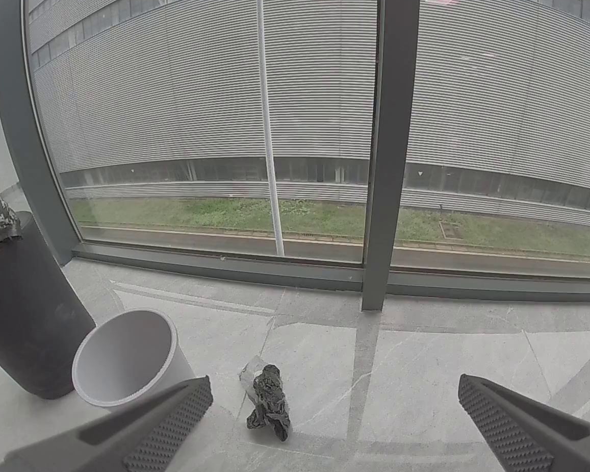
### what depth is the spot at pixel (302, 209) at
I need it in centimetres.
About 81.6 centimetres.

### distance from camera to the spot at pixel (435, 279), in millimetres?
About 765 millimetres.

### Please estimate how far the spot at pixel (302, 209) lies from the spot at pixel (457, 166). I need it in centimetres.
About 47.2 centimetres.

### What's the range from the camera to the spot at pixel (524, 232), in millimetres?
About 666 millimetres.

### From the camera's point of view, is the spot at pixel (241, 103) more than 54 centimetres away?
Yep.

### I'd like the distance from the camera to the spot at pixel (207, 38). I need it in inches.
About 24.2 inches.

